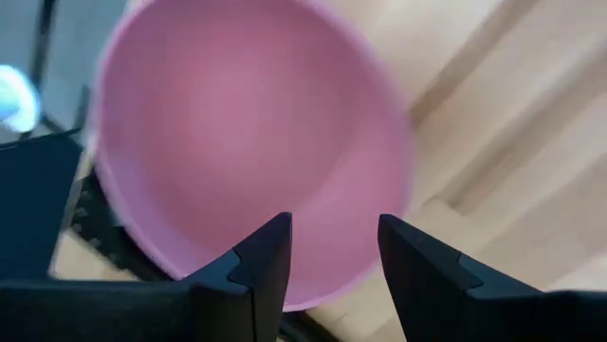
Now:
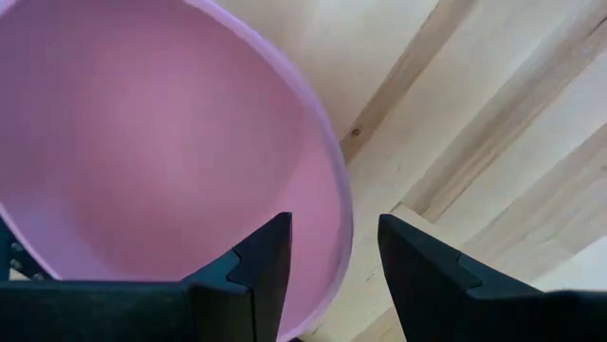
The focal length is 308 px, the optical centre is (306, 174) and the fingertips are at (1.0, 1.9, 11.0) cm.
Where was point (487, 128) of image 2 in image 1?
[511, 142]
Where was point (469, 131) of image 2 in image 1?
[497, 142]
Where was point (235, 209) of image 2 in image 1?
[282, 193]
